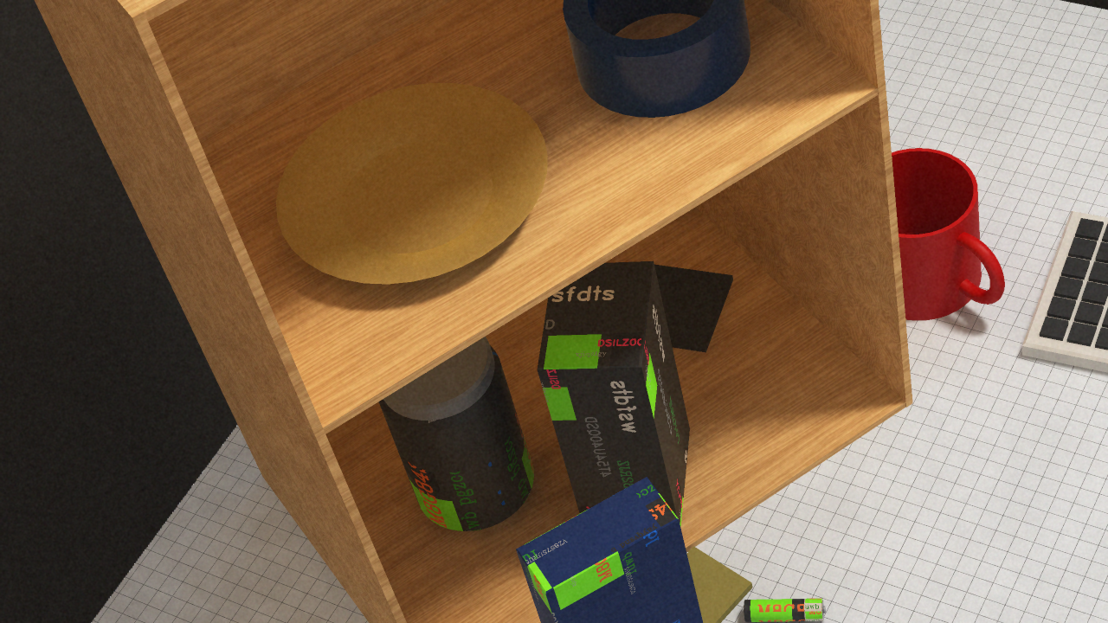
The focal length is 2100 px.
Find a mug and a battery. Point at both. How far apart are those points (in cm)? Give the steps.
Mug: at (947, 251), depth ≈ 143.3 cm
Battery: at (784, 610), depth ≈ 133.2 cm
Gap in the image plane ≈ 26.1 cm
Depth gap = 143.3 - 133.2 = 10.1 cm
Distance = sqrt(gap in the image plane^2 + depth gap^2) = sqrt(26.1^2 + 10.1^2) = 28.0 cm
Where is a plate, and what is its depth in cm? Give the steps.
Position in the image: (411, 183)
Opposite edges: (282, 230), (542, 136)
Size in the image = sqrt((542 - 282)^2 + (230 - 136)^2) = 276 px
Actual size ≈ 15.9 cm
Distance from the camera = focal length * actual size / size in the image = 2100 * 15.9 / 276 = 121.0 cm
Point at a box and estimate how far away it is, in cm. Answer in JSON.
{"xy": [615, 385], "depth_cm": 128.2}
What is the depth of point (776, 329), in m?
1.49
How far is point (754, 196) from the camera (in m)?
1.47
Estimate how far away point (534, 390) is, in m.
1.50
